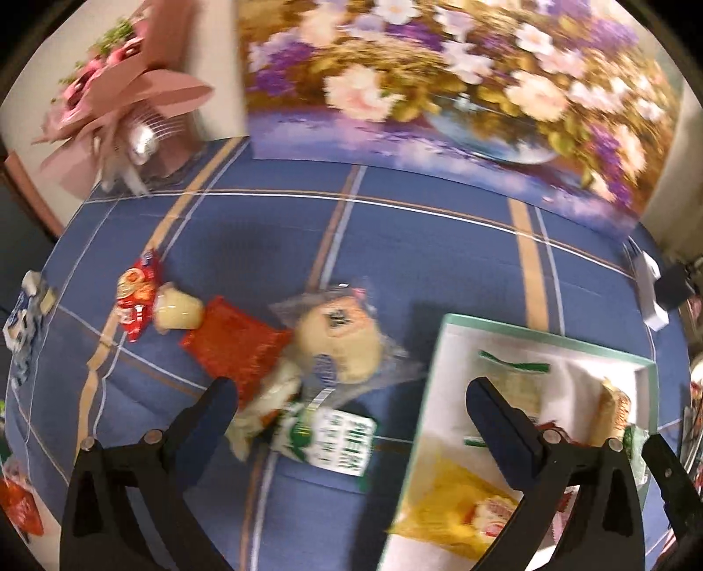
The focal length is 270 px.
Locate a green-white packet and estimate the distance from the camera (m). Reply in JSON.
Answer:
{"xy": [338, 439], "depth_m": 0.155}

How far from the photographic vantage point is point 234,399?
0.097 meters

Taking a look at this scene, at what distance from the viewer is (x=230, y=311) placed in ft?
0.670

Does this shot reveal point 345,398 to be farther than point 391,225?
No

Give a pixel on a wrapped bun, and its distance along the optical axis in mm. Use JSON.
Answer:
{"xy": [338, 347], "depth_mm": 155}

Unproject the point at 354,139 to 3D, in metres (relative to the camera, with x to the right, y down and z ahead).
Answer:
(0.005, -0.198, 0.288)

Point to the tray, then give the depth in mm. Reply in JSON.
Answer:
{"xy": [541, 336], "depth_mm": 178}

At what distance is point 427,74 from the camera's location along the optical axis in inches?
8.01

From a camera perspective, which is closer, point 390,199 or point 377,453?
point 377,453

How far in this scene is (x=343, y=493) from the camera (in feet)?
0.514

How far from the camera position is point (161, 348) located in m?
0.209

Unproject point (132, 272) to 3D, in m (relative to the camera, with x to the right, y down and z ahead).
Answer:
(-0.208, -0.027, 0.196)

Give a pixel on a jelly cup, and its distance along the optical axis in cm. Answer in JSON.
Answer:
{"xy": [178, 310], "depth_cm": 19.7}

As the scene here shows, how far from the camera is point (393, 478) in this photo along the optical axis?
0.527 ft

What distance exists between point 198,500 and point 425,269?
28.5 cm

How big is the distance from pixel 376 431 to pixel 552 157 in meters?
0.355

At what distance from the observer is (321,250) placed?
0.829ft

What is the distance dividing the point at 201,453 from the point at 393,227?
0.249 meters

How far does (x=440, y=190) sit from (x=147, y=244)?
37.4 cm

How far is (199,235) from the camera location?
0.272 metres

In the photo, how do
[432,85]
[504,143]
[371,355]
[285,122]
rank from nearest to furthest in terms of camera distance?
[371,355]
[432,85]
[504,143]
[285,122]

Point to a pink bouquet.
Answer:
[119,101]

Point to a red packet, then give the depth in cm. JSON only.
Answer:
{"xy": [237, 347], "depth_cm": 17.1}
